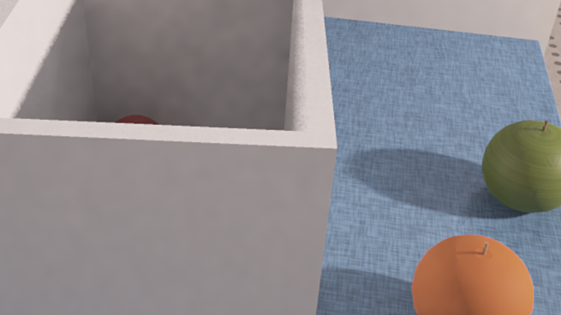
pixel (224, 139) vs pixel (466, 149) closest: Pixel (224, 139)
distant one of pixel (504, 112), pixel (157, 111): Pixel (504, 112)
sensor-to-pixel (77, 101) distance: 60cm
